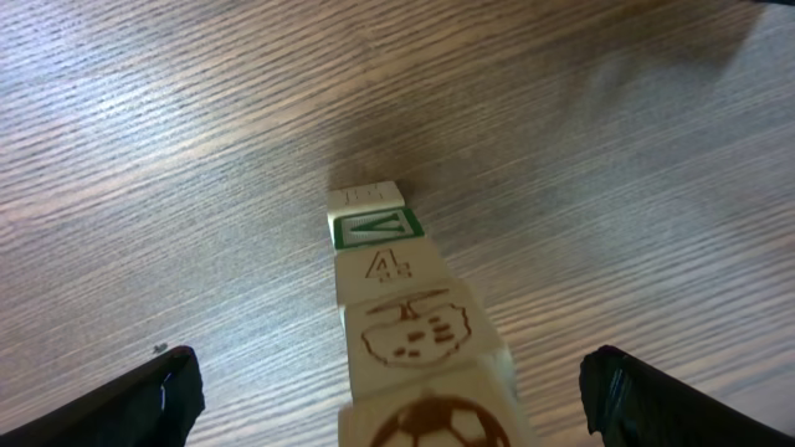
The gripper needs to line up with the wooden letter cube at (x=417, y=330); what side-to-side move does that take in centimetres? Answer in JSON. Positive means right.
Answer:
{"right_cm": 0.5}
